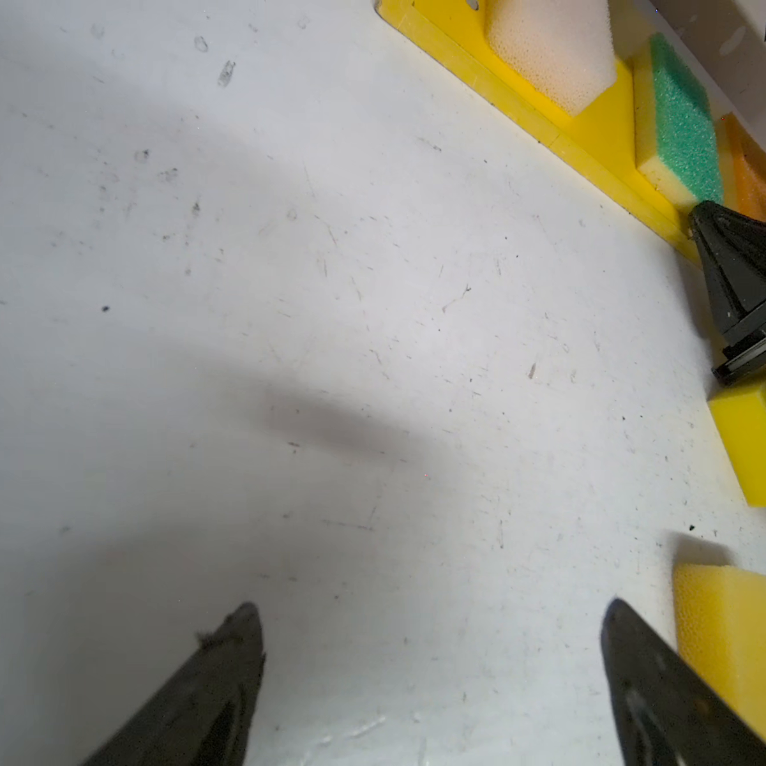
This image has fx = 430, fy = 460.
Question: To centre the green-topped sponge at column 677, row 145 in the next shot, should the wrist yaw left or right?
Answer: Right

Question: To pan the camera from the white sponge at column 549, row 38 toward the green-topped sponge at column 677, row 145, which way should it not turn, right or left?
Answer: Left

